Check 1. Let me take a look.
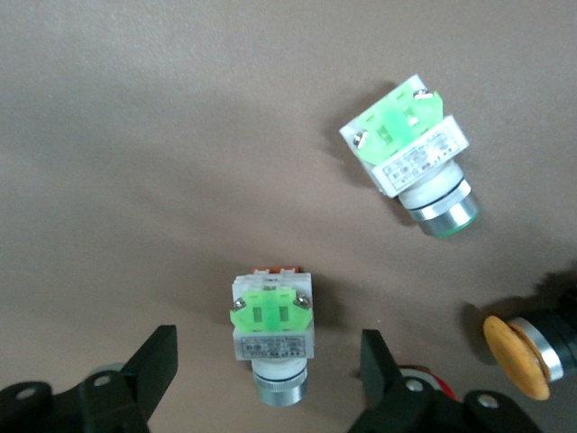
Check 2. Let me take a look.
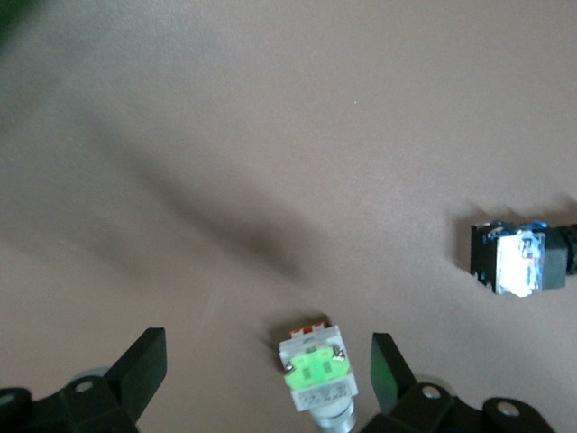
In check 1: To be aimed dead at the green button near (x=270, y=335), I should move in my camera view up.
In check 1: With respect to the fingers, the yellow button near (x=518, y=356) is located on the right.
